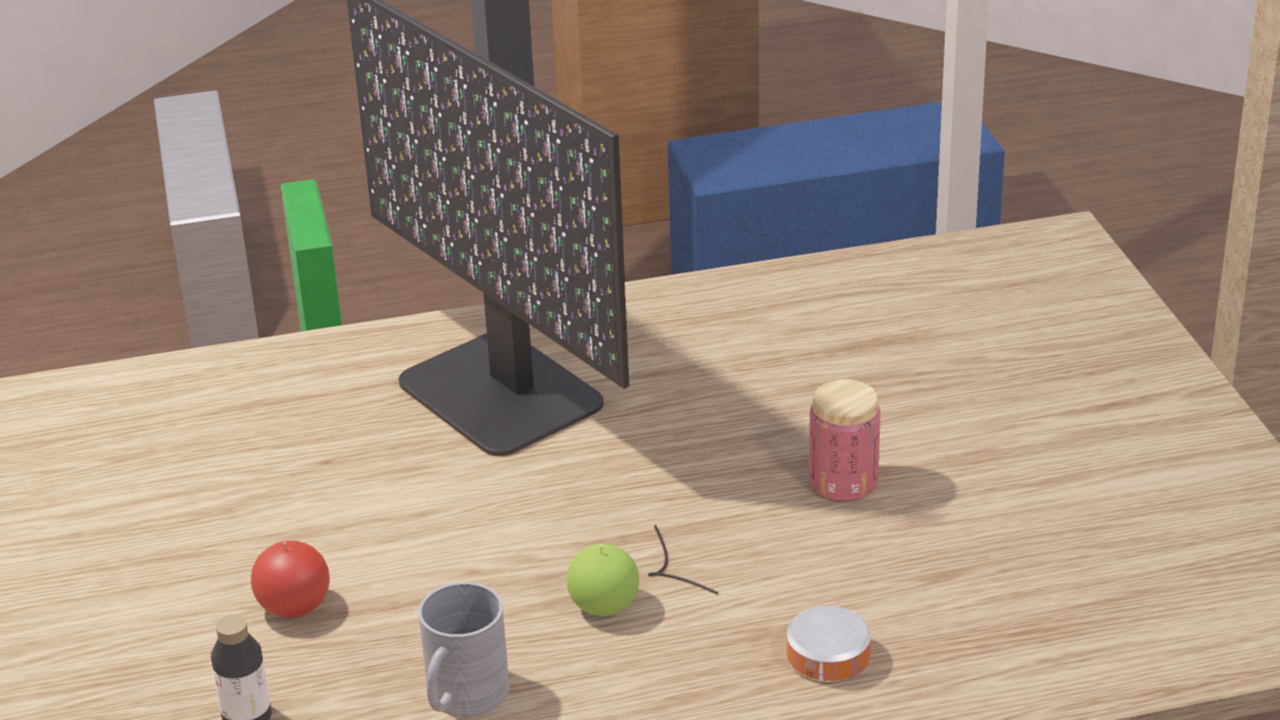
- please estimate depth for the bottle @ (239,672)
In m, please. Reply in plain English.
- Looking through the camera, the bottle @ (239,672) is about 2.20 m away.
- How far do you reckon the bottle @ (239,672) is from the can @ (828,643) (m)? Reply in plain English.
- The distance separating the bottle @ (239,672) and the can @ (828,643) is roughly 0.58 m.
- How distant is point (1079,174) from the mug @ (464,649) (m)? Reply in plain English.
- The mug @ (464,649) and point (1079,174) sit about 2.81 m from each other.
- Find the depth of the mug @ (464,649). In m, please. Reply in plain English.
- From the lens, the mug @ (464,649) is about 2.21 m away.
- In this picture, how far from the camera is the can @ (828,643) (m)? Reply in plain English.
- The camera depth at the can @ (828,643) is 2.27 m.
